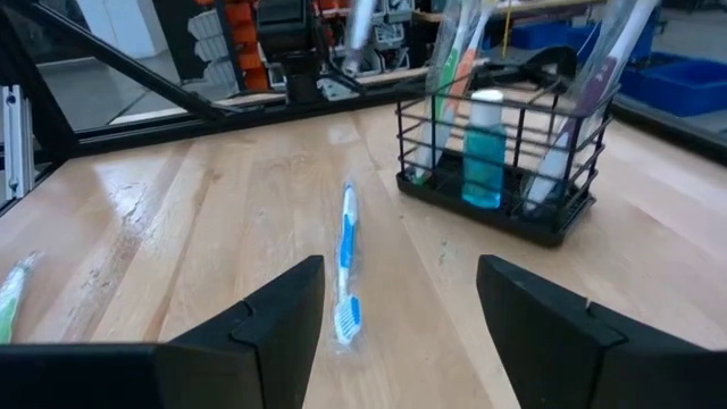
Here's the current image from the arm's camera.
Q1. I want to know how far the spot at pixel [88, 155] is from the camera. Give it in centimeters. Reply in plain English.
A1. The camera is separated from the spot at pixel [88, 155] by 53.8 centimeters.

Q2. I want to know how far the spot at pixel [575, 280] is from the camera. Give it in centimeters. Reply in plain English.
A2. The camera is separated from the spot at pixel [575, 280] by 24.4 centimeters.

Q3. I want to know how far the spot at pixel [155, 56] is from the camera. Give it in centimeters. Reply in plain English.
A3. The camera is separated from the spot at pixel [155, 56] by 463.6 centimeters.

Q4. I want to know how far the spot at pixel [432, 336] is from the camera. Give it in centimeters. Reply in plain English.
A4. The camera is separated from the spot at pixel [432, 336] by 22.0 centimeters.

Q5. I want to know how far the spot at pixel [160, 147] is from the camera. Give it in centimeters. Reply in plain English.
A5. The camera is separated from the spot at pixel [160, 147] by 53.6 centimeters.

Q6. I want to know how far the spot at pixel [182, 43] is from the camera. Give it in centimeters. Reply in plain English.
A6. The camera is separated from the spot at pixel [182, 43] by 359.9 centimeters.

